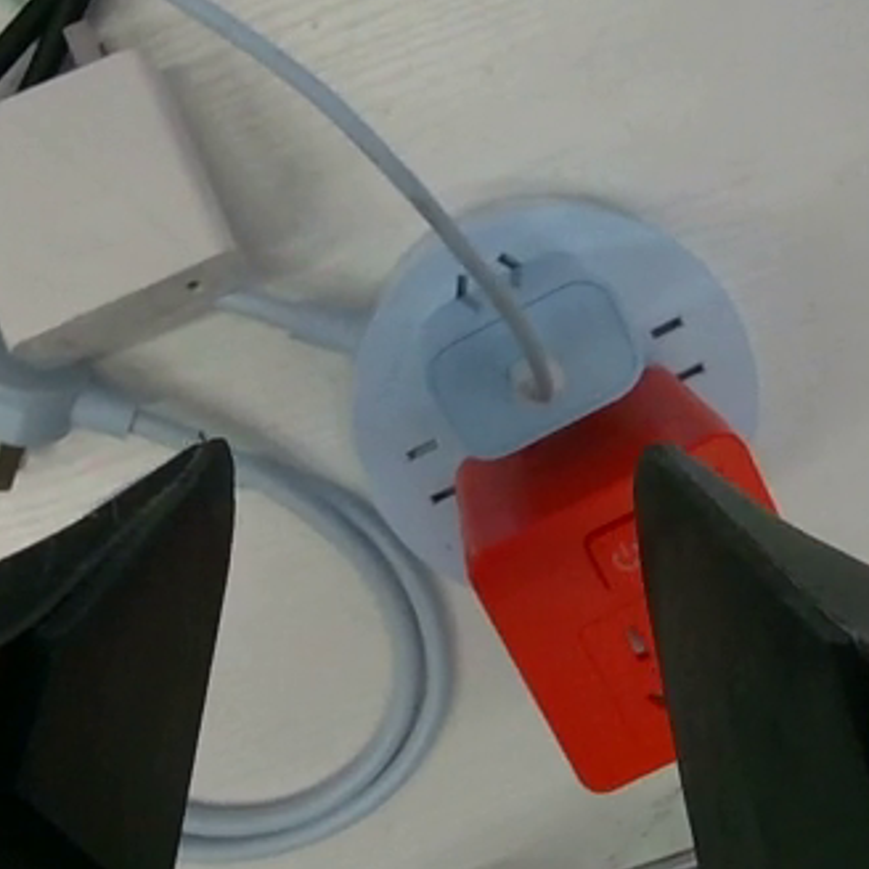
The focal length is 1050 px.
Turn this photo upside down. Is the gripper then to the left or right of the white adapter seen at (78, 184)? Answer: Left.
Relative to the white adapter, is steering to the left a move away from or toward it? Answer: Toward.
